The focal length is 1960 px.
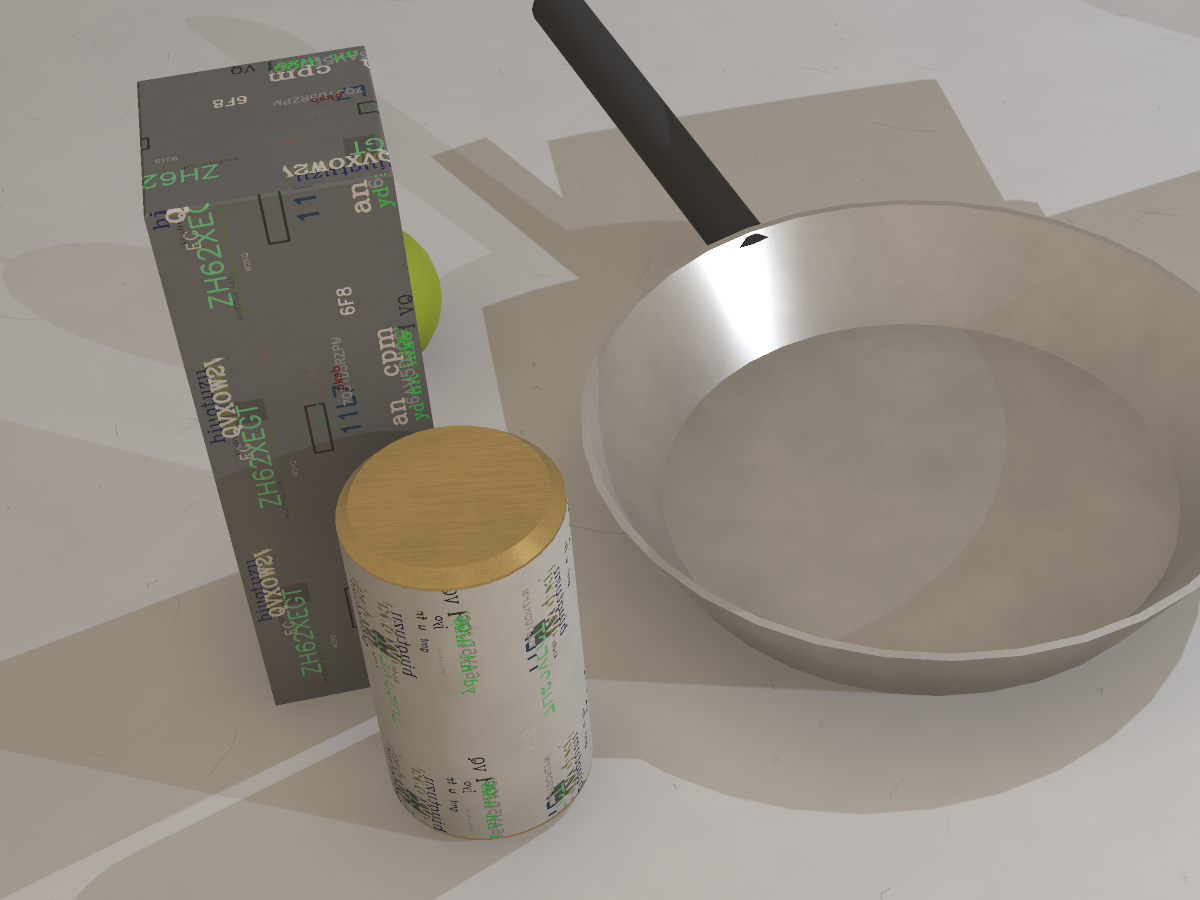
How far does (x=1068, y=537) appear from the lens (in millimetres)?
688

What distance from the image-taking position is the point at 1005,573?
0.68m

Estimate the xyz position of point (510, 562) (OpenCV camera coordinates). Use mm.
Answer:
(-24, 31, 535)

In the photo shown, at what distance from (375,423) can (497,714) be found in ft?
0.31

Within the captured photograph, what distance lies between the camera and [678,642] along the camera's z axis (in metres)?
0.67

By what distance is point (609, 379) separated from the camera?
2.340 feet

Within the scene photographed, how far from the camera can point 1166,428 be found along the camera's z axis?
719 mm

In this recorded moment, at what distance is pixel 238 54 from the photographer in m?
0.97

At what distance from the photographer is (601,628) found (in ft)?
2.22

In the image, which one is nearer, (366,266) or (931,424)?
(366,266)

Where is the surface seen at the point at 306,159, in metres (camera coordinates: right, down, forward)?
(-0.080, -0.080, 0.536)

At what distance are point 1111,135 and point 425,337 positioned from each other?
33.1 centimetres

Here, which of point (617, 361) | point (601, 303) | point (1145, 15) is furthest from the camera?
point (1145, 15)

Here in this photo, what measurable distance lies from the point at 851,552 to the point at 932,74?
12.63 inches

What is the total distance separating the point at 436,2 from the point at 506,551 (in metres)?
0.53

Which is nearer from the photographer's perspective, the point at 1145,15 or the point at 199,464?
the point at 199,464

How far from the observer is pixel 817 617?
668 mm
